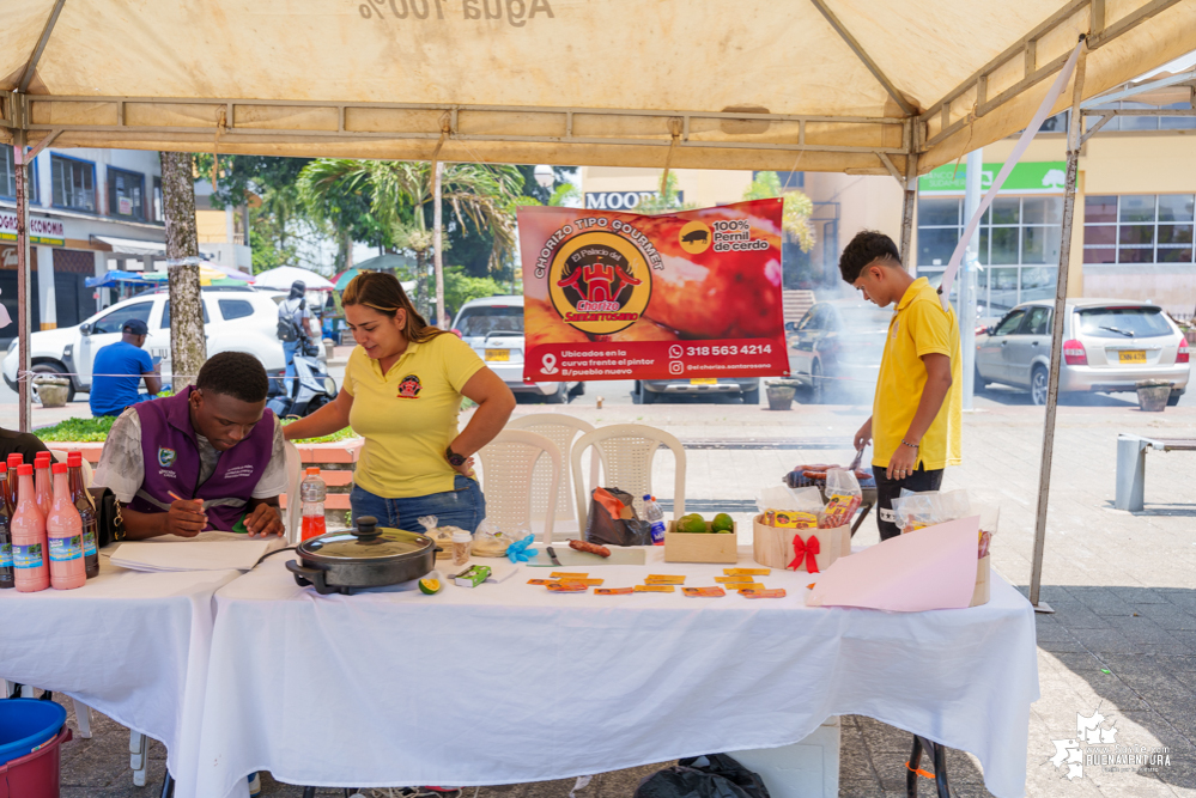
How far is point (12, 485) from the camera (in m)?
2.436
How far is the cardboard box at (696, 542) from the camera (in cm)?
282.2
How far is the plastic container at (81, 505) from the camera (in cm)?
248.0
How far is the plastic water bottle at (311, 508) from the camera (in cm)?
305.1
